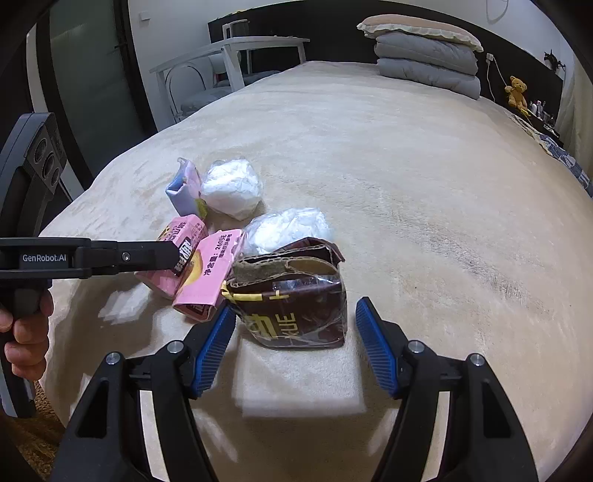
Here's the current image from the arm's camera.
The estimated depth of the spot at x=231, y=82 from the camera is 0.77 metres.
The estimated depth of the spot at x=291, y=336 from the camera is 0.11 metres.
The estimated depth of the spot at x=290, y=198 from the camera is 0.20 metres.
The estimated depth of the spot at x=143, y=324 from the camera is 0.14 metres.
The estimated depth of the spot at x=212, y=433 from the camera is 0.09 metres.
